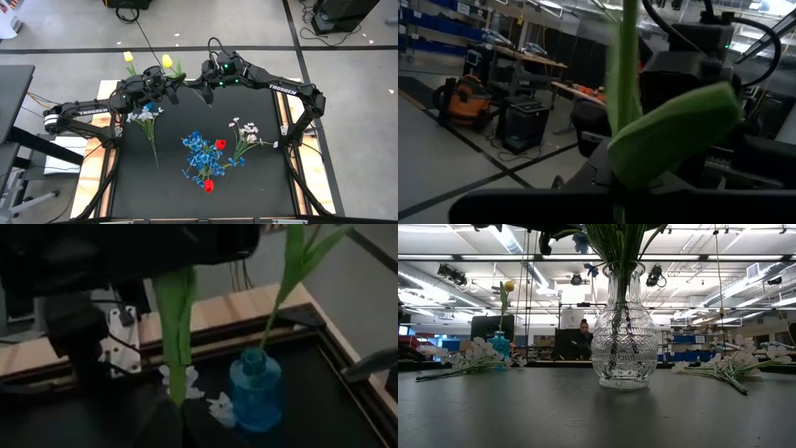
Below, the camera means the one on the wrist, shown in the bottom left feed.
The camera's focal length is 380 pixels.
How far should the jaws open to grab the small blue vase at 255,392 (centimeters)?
Around 5.9 centimeters, I'd say.
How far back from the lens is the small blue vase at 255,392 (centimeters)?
Around 45.2 centimeters.
